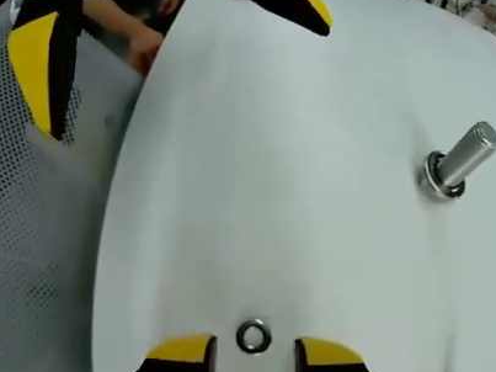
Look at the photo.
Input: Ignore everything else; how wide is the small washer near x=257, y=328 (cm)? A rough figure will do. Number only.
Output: 2
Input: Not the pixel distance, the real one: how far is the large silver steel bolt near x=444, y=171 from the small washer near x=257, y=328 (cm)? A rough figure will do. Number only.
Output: 15
